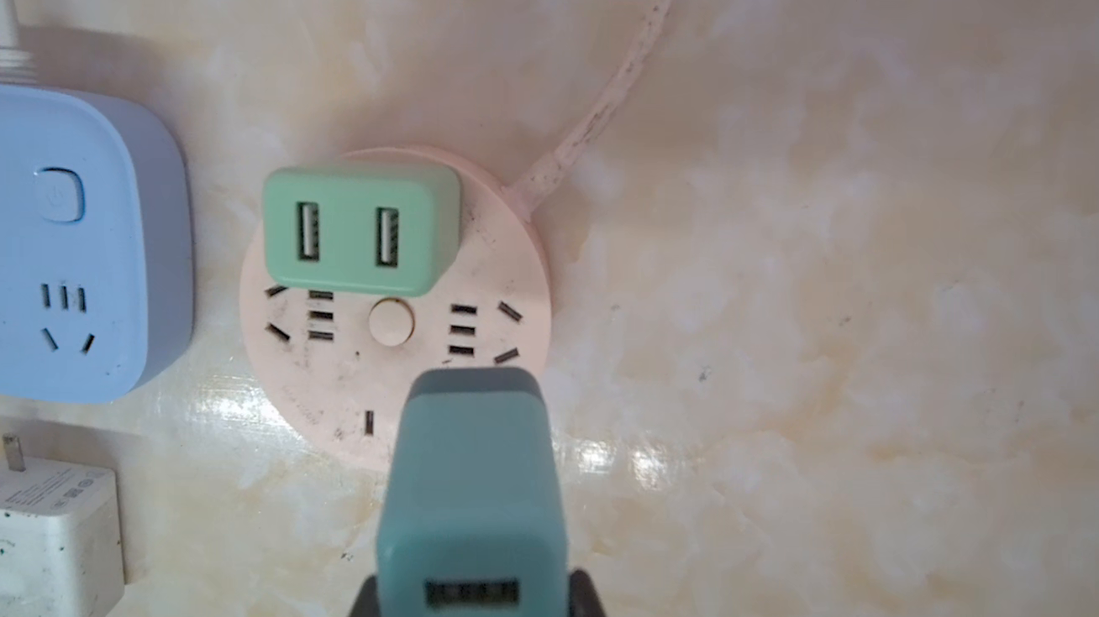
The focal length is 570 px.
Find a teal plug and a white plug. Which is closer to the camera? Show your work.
Teal plug: pixel (473, 521), depth ≈ 7.1 cm
White plug: pixel (31, 518), depth ≈ 20.7 cm
Compare the depths: 7.1 < 20.7
Closer to the camera: teal plug
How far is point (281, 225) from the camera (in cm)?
12.7
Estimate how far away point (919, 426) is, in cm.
19.8
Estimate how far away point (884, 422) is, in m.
0.20
